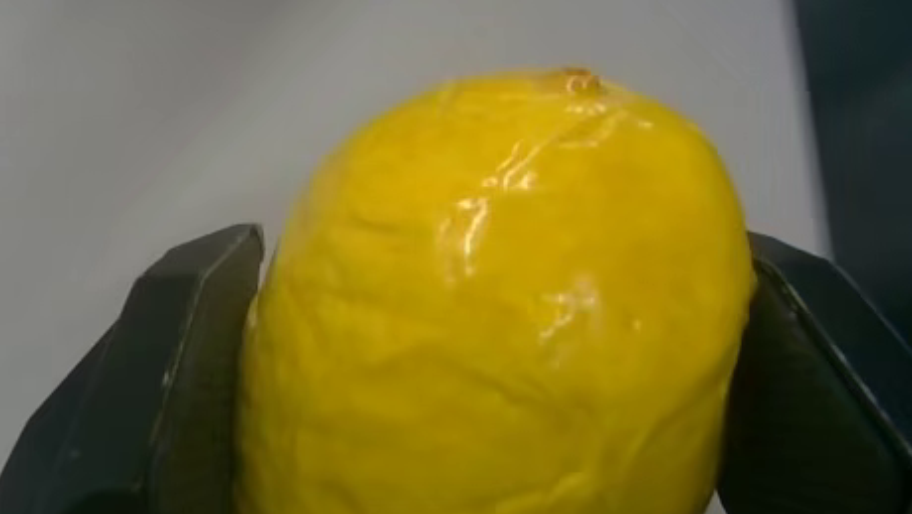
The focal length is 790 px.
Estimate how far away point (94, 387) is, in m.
0.06
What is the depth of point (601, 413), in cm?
6.1
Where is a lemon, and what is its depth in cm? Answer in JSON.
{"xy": [498, 316], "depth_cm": 6.2}
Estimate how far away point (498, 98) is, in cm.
7.4
